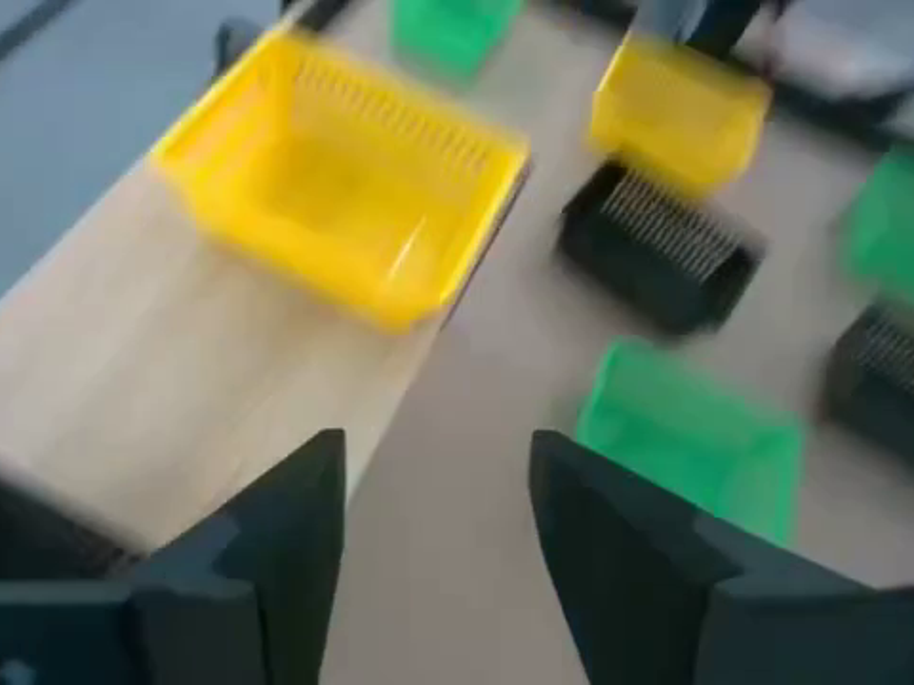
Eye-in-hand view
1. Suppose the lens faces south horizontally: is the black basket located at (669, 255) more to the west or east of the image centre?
West.
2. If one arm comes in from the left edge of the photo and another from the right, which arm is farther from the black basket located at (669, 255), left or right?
Left.
